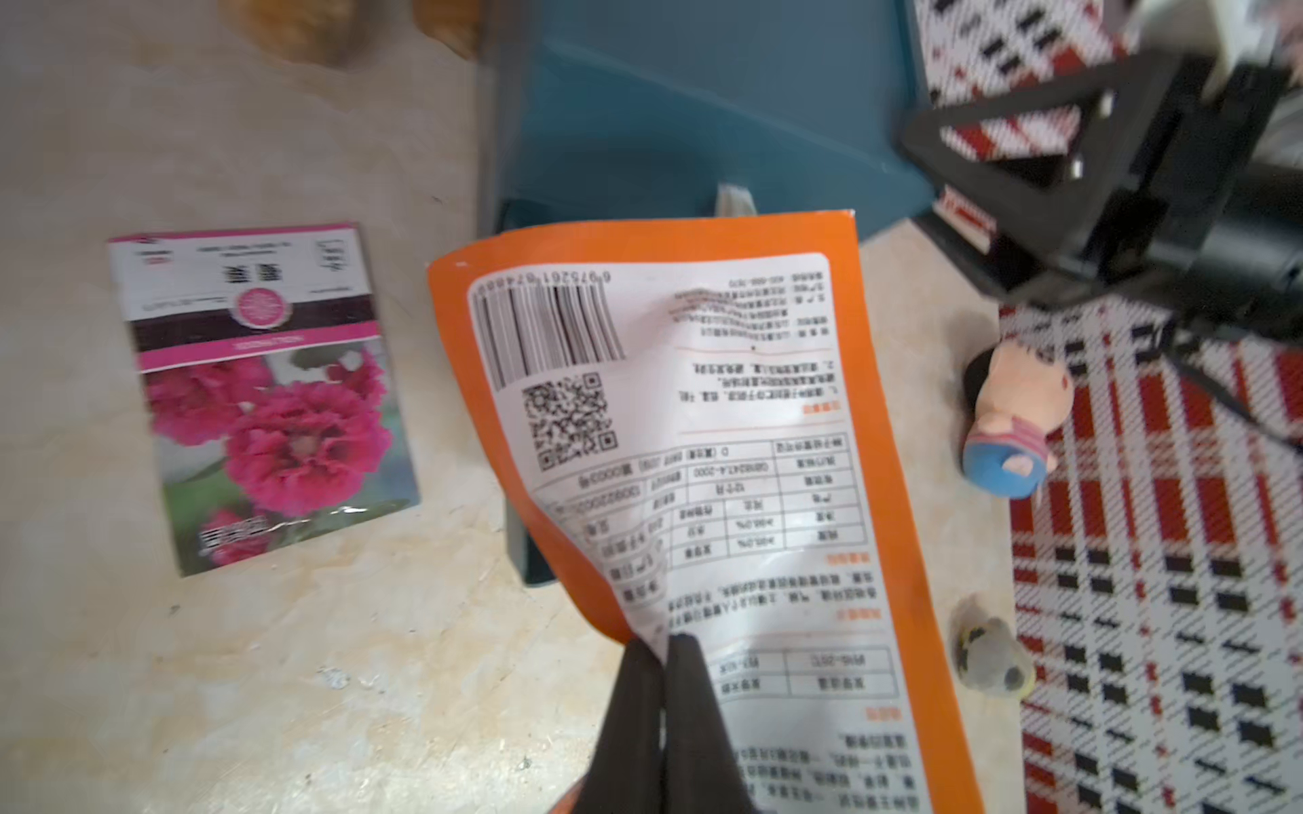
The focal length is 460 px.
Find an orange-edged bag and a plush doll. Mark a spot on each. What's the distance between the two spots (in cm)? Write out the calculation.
Orange-edged bag: pixel (662, 351), depth: about 10.8 cm
Plush doll: pixel (1015, 382), depth: about 51.1 cm
Gap across the image: about 40.5 cm
Depth gap = 51.1 - 10.8 = 40.3 cm
Total distance = sqrt(gap across the image^2 + depth gap^2) = sqrt(40.5^2 + 40.3^2) = 57.1 cm
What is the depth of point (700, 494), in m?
0.10
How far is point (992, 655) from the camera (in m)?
0.47
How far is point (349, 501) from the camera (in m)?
0.27
